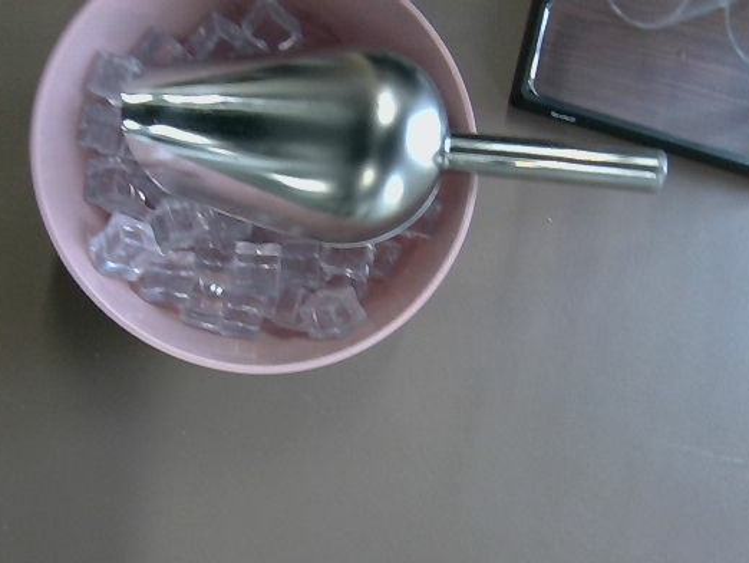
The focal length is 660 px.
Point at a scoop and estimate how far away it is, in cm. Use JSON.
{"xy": [329, 147], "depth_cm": 29.1}
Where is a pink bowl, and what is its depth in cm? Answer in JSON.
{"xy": [106, 25], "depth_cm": 29.1}
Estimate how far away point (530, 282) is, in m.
0.42
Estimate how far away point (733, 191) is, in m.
0.44
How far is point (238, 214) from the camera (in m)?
0.32
